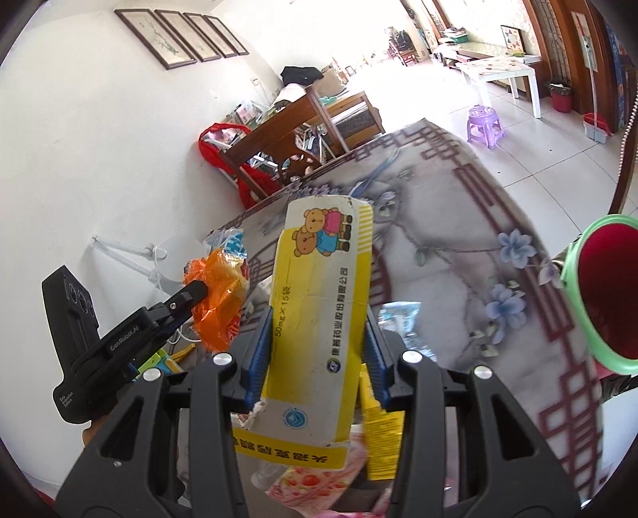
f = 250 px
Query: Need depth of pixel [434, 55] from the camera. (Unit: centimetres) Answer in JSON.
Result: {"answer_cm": 272.9}
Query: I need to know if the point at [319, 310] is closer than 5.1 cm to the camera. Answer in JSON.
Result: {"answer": false}
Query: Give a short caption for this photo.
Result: Gripper holding a packet with cartoon bears
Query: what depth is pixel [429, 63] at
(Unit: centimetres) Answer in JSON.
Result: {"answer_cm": 299.8}
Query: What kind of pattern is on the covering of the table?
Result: Blue flowers with dark red lattice borders
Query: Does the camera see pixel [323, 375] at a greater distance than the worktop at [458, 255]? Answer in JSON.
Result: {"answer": false}
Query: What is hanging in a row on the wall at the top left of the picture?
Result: It is a row of framed pictures.
